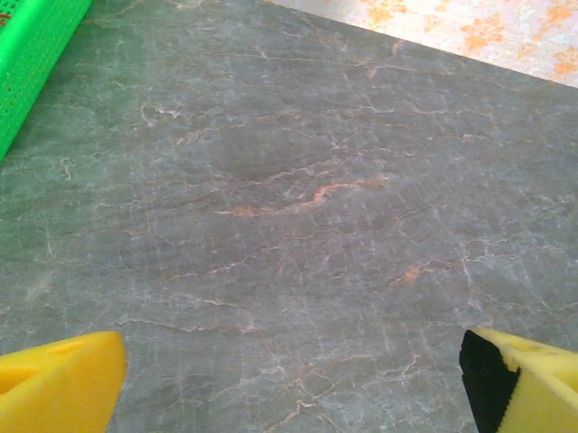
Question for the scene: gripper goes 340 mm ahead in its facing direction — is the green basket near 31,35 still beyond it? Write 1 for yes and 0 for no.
0
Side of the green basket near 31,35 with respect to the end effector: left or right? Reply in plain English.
In the photo, the green basket near 31,35 is found to the left of the gripper.
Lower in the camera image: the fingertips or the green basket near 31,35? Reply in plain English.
The fingertips are lower in the camera image.
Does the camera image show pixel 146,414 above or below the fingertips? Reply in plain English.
Pixel 146,414 appears below the fingertips in the camera image.
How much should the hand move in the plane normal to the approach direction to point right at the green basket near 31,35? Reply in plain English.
Aligning the claw with the green basket near 31,35 in the tool frame takes 179 mm left and 79 mm up.
